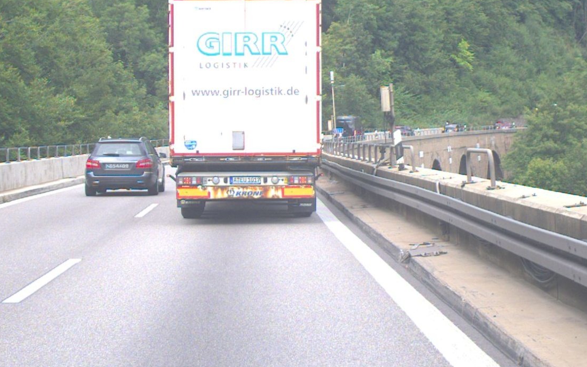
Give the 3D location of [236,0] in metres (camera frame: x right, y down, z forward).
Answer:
(-0.93, -2.95, 29.50)

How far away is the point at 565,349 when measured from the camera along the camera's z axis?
11969mm

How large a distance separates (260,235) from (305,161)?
1.57 metres

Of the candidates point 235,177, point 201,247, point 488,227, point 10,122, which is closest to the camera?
point 488,227

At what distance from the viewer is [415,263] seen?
21.1m

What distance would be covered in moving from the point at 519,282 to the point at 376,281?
3223 millimetres

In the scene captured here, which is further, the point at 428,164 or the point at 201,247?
the point at 428,164

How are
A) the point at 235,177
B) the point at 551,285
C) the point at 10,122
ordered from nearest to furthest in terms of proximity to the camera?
the point at 551,285, the point at 235,177, the point at 10,122

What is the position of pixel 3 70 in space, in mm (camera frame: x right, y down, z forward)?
(-12439, -4802, 77782)

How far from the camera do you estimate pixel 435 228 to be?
26.2 metres

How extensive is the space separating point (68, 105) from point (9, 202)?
3814 centimetres

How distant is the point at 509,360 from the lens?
490 inches

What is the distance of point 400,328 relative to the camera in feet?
48.6

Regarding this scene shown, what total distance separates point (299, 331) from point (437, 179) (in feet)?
41.6

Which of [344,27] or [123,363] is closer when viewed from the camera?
[123,363]

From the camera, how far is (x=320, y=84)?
2955 centimetres

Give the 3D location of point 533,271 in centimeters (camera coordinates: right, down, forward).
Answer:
(212, 77, 1616)

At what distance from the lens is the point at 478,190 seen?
21414 millimetres

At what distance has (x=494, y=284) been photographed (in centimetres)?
1709

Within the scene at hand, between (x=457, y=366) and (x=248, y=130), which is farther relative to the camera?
(x=248, y=130)

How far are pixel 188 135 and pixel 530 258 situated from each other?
14784 millimetres

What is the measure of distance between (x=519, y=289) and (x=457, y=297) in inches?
26.1

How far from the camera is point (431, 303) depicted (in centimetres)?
1708
